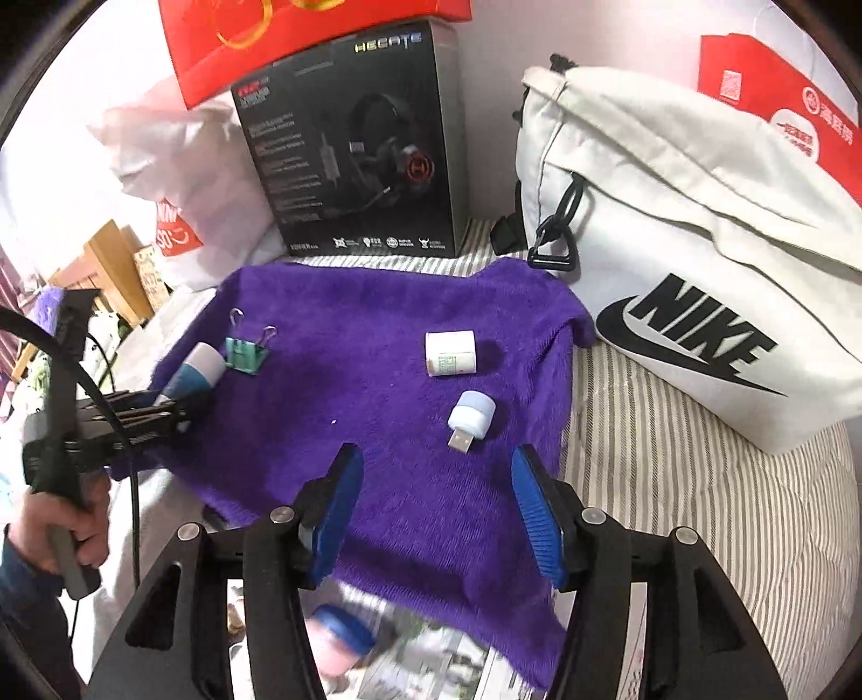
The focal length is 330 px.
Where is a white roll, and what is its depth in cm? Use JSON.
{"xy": [450, 353], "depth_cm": 20.8}
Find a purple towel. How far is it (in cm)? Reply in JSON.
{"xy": [438, 543], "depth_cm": 15.9}
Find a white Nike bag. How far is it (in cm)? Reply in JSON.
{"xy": [678, 229], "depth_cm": 14.0}
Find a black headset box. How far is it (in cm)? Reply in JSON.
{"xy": [354, 125], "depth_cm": 22.3}
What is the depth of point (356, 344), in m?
0.255
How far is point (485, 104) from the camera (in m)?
0.259
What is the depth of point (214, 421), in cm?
22.2
